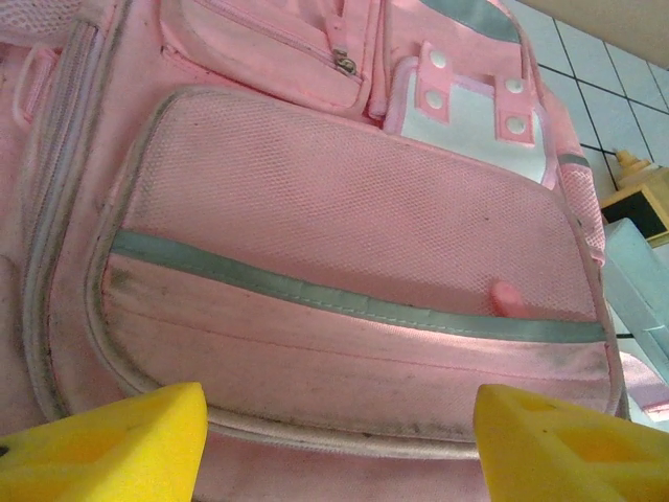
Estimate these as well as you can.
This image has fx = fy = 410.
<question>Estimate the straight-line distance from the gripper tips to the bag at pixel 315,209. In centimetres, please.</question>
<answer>10.6 centimetres.</answer>
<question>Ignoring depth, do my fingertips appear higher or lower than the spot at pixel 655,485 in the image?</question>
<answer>Higher.</answer>
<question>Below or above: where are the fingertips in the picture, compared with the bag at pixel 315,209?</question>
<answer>Below.</answer>
